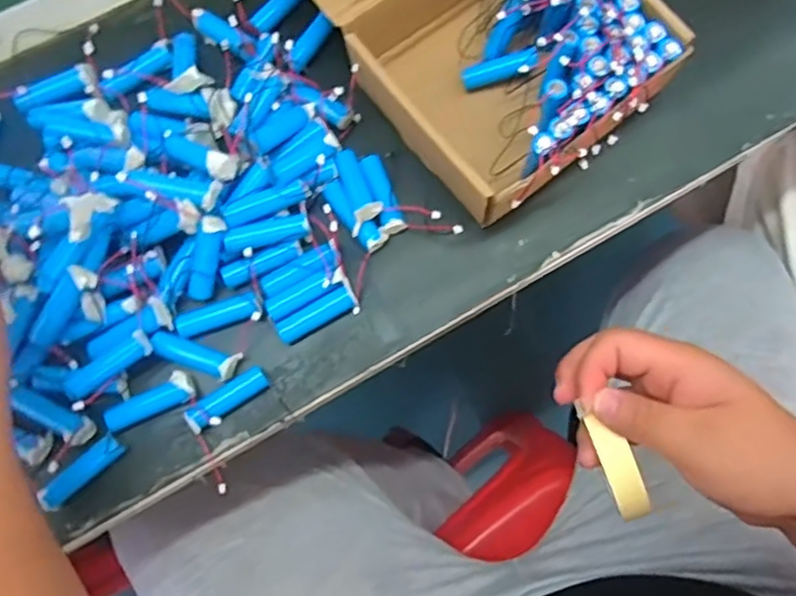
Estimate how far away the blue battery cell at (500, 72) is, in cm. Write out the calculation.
Edges: (461, 82), (540, 56)
Physical size ≈ 5.3 cm
Size in pixels = √((540 - 461)² + (82 - 56)²) = 83 px
Focal length ≈ 670 px
Depth = focal length × physical size / size in pixels = 670 × 5.3 / 83 = 42.8 cm
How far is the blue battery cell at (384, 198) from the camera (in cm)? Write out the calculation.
Edges: (367, 155), (396, 234)
Physical size ≈ 5.3 cm
Size in pixels = √((396 - 367)² + (234 - 155)²) = 84 px
Depth = focal length × physical size / size in pixels = 670 × 5.3 / 84 = 42.3 cm
